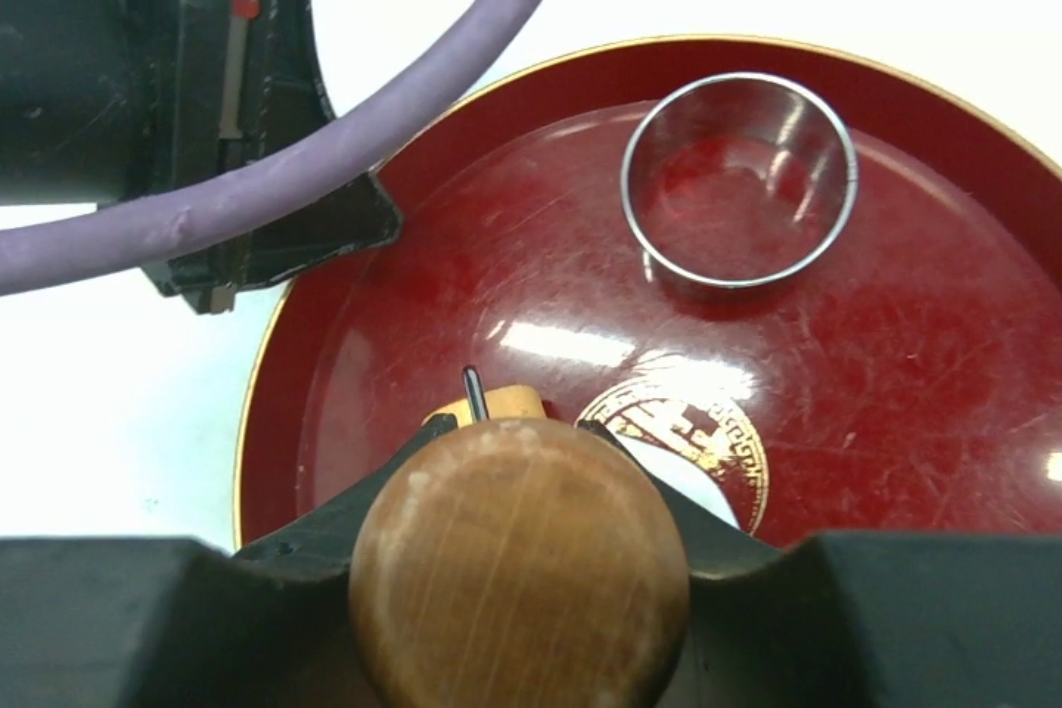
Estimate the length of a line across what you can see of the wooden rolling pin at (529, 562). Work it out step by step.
Physical size ≈ 3.5 cm
Opposite edges: (353, 562), (685, 562)
Size in the image = 685 − 353 = 332 px
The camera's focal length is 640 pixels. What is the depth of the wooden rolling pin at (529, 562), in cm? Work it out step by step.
Depth = focal length × physical size ÷ size in the image = 640 × 3.5 ÷ 332 = 6.7 cm
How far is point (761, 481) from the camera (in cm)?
21.9
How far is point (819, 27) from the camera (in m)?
0.24
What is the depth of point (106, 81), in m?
0.14
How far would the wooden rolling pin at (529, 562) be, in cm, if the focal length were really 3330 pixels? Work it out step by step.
Depth = focal length × physical size ÷ size in the image = 3330 × 3.5 ÷ 332 = 35.1 cm
